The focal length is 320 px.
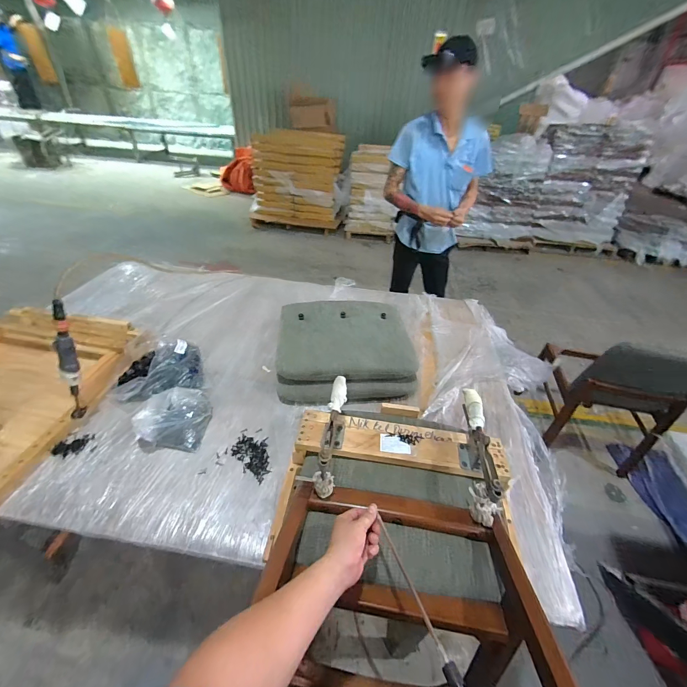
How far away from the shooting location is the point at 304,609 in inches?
16.30

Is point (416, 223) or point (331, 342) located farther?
point (416, 223)

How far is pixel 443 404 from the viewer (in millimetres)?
982

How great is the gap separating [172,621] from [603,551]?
67.04 inches

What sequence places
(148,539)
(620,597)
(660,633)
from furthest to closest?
(620,597) → (660,633) → (148,539)

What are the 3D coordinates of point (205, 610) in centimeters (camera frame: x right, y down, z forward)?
(-52.4, 101.5, 122.4)

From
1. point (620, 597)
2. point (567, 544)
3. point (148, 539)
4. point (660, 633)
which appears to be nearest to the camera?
point (148, 539)

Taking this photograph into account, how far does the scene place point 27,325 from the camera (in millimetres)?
1138

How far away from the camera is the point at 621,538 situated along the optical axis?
1.360 meters

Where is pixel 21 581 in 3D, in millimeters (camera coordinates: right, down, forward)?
(-1183, 875, 1184)

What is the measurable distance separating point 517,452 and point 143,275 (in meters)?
1.706

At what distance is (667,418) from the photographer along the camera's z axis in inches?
55.40

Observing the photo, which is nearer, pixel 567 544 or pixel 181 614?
pixel 567 544

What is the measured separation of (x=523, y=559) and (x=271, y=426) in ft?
2.193

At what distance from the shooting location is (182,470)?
0.798 m

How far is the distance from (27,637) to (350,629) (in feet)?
3.419

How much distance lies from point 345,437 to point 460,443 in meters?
0.277

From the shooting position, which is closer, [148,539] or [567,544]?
[148,539]

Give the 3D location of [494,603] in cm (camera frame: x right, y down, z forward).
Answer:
(26.7, 45.9, 56.8)

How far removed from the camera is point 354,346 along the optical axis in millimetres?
1059

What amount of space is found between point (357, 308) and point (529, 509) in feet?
2.558

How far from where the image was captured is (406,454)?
0.751 meters

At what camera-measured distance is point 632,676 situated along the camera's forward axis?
1.055 metres
